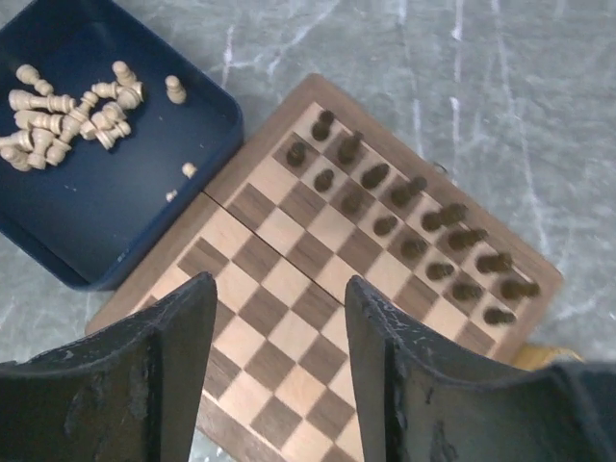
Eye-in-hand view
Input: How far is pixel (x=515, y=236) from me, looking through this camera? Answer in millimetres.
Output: The camera is 367 millimetres from pixel (x=515, y=236).
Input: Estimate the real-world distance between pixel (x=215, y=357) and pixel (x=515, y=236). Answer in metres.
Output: About 0.274 metres.
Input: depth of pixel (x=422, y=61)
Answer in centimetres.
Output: 40.8 centimetres or so.
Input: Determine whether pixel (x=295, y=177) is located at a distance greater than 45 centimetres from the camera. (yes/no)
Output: No
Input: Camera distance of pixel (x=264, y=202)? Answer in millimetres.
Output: Its depth is about 341 millimetres.
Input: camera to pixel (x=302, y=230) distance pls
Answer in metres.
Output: 0.342 metres.
